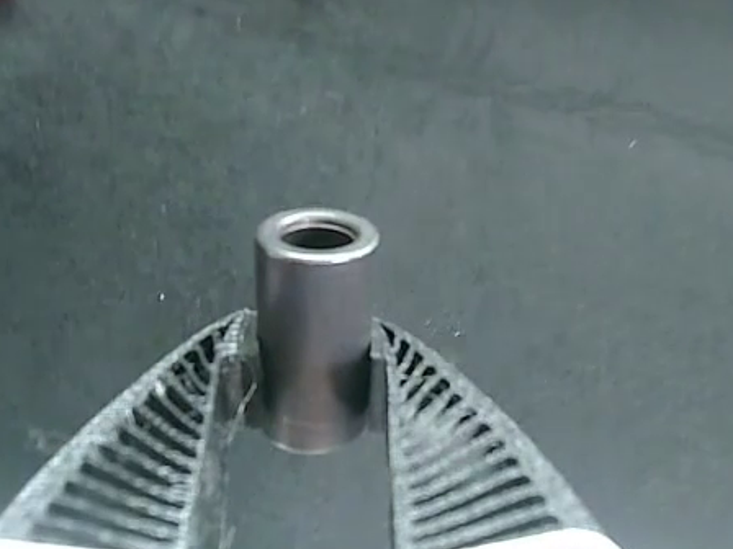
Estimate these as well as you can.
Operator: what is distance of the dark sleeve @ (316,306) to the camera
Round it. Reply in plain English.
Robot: From where the picture was taken, the dark sleeve @ (316,306) is about 12cm away.
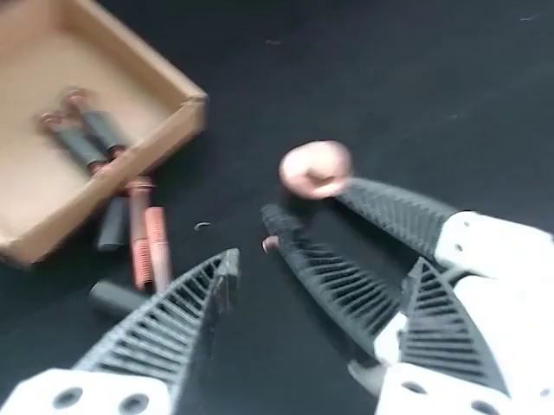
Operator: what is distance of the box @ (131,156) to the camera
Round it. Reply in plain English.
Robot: From where the picture was taken, the box @ (131,156) is about 24cm away.
